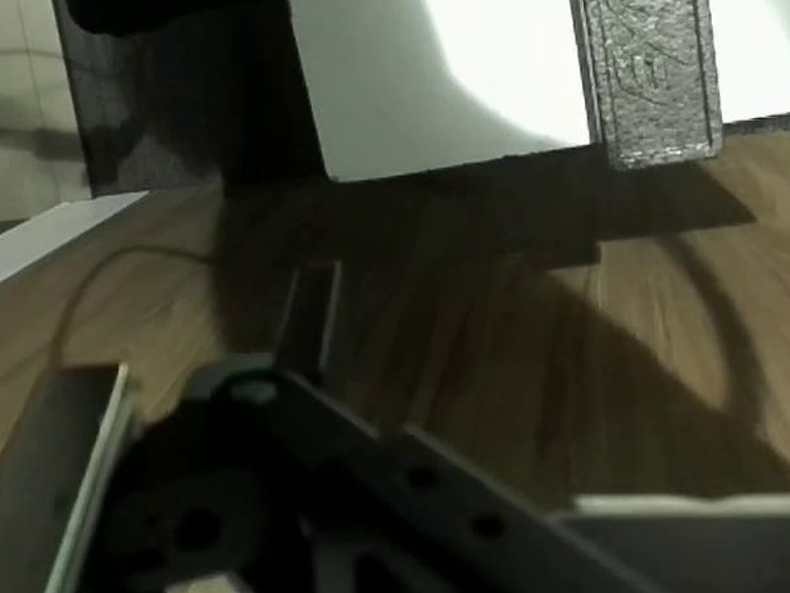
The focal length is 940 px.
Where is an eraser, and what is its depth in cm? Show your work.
Location: (648, 14)
Endpoints: (572, 19), (708, 2)
Size in pixels = √((708 - 572)² + (19 - 2)²) = 137 px
Physical size ≈ 5.8 cm
Depth = focal length · physical size / size in pixels = 940 · 5.8 / 137 = 39.8 cm
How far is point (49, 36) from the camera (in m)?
1.299
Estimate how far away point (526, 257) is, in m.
0.813
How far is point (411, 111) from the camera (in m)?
0.435
